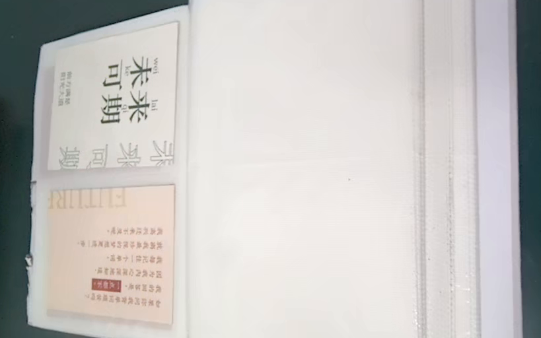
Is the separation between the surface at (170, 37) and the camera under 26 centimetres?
nope
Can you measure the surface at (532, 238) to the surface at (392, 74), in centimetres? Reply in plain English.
Going straight from the surface at (532, 238) to the surface at (392, 74) covers 11.4 centimetres.
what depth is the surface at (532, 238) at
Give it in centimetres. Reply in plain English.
The surface at (532, 238) appears at a camera distance of 21.6 centimetres.
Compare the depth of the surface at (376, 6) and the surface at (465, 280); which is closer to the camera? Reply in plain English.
In this photo, of the surface at (376, 6) and the surface at (465, 280), the one closer to the camera is the surface at (465, 280).
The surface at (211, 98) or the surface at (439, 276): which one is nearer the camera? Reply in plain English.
Between the surface at (211, 98) and the surface at (439, 276), the one that comes first in depth is the surface at (439, 276).
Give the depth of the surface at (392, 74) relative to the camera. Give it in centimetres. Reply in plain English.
In this image, the depth of the surface at (392, 74) is roughly 25.9 centimetres.
